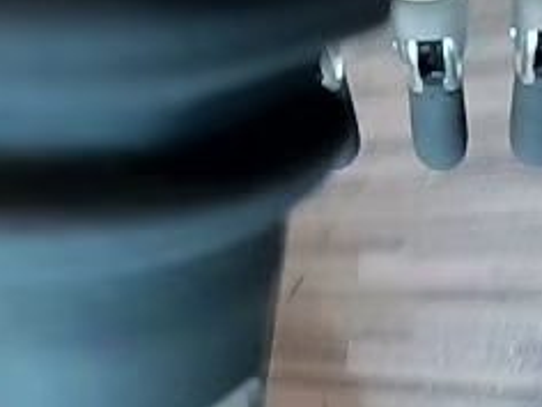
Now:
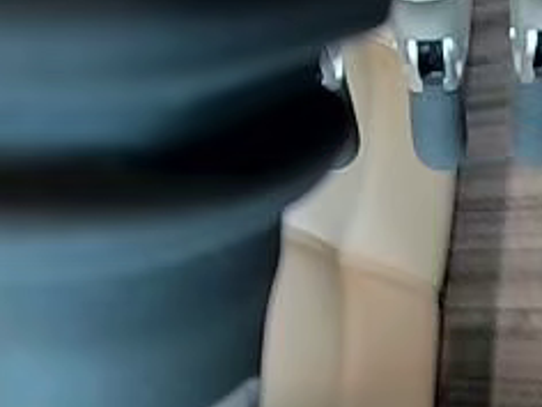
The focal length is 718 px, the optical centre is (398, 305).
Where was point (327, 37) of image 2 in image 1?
on the gripper
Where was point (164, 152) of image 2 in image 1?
on the gripper
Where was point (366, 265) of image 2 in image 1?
hidden
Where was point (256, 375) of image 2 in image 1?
on the gripper
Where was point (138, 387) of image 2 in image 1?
on the gripper
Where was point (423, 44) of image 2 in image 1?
on the gripper
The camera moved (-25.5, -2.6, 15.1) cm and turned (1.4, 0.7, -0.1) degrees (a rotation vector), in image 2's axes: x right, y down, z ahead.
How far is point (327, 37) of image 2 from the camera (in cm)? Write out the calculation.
In image 1: it moves with the camera, so can't triangulate
Depth by eye ≈ 6.2 cm
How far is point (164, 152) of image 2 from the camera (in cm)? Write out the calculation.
In image 1: it moves with the camera, so can't triangulate
Depth by eye ≈ 5.5 cm
